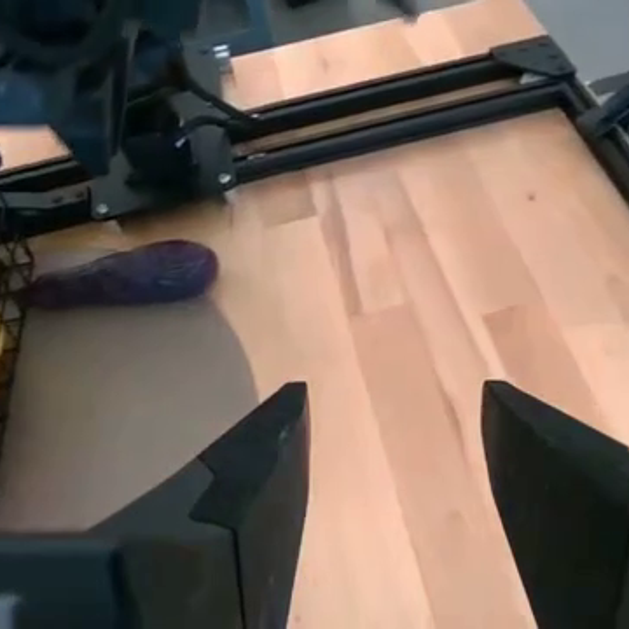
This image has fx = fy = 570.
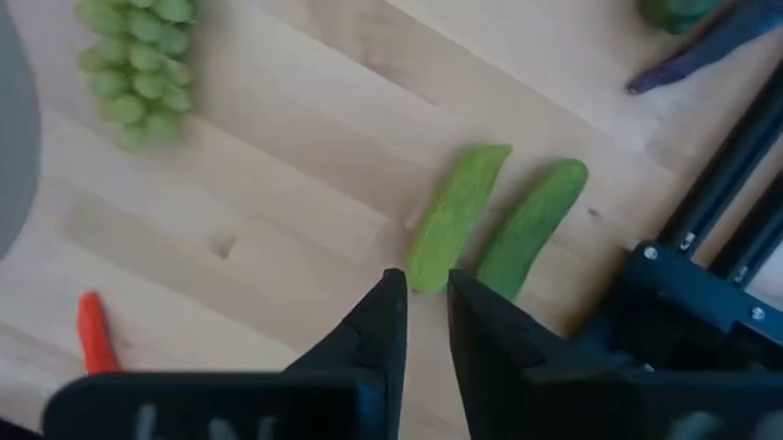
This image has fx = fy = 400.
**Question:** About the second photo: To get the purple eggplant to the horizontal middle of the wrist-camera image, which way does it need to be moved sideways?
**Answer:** left

